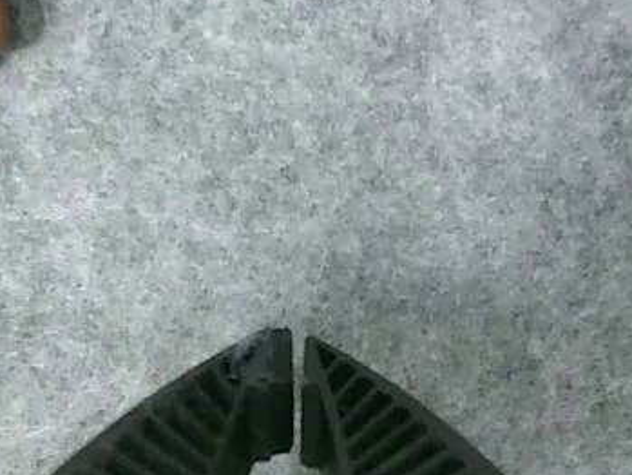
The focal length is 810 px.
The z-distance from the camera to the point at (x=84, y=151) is 14.1 cm.
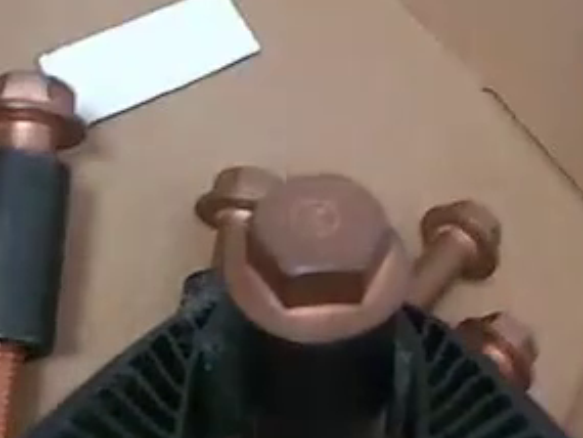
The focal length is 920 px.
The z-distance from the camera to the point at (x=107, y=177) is 19.1 cm.
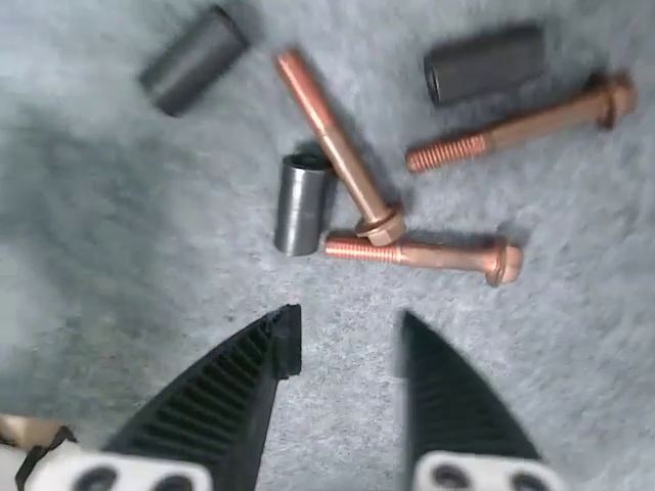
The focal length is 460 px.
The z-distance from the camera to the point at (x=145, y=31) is 15.1 cm.
